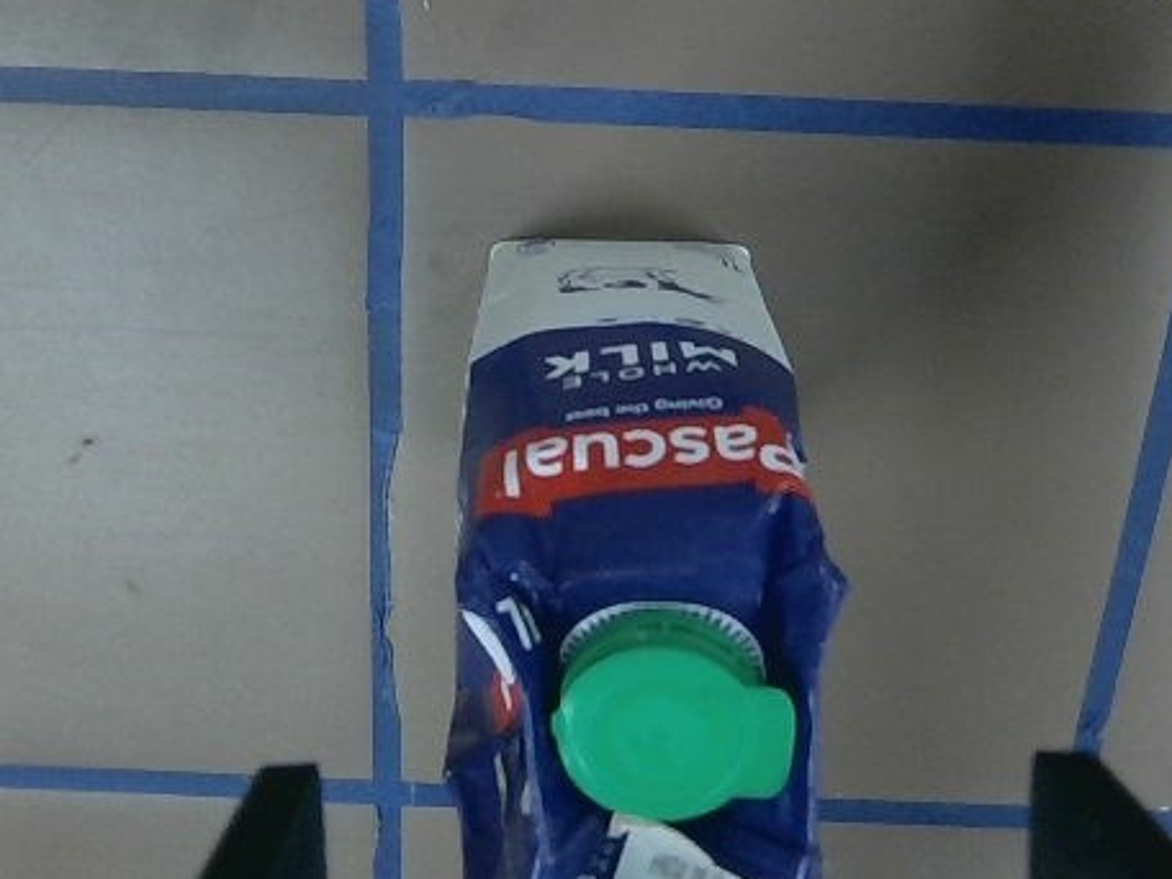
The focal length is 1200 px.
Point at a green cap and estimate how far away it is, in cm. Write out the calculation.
Pixel: (672, 736)
Endpoints: (556, 713), (792, 713)
Size in the image = 792 - 556 = 236 px
True size ≈ 3.5 cm
Distance from the camera = focal length × true size / size in the image = 1200 × 3.5 / 236 = 17.8 cm
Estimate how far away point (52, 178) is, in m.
0.344
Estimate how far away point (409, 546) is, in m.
0.384
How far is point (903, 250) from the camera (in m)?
0.349
